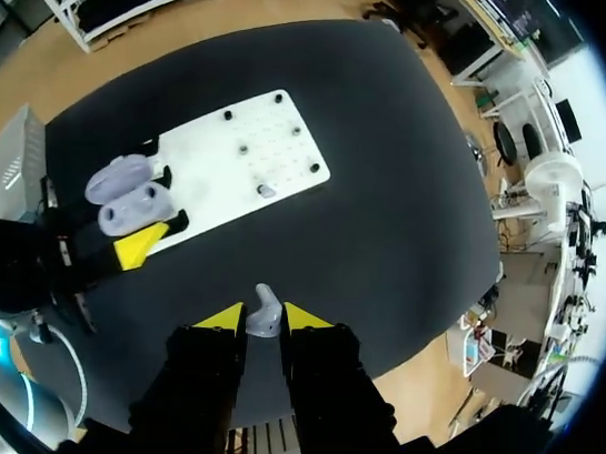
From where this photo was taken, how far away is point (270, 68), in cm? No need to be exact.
32cm
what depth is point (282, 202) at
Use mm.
316mm
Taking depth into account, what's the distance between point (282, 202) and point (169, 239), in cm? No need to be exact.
16cm
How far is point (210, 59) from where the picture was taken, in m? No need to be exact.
0.30m
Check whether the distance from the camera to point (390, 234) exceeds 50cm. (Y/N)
N
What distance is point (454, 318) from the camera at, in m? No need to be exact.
0.38m
